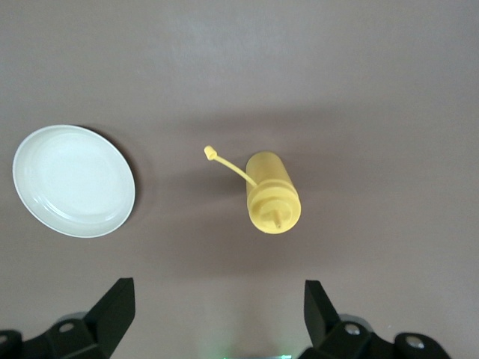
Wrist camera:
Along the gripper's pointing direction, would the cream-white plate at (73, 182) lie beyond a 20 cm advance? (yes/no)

yes

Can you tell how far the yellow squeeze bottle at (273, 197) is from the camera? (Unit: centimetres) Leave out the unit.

33.2

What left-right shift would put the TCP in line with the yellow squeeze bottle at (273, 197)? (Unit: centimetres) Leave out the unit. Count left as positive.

-4.9

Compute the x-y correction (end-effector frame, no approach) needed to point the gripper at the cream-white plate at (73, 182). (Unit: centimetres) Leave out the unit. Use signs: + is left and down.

[27.6, -1.8]

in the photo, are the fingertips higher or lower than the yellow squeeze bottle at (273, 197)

lower

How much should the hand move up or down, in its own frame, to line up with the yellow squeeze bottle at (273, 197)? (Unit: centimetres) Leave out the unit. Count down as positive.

-2.0

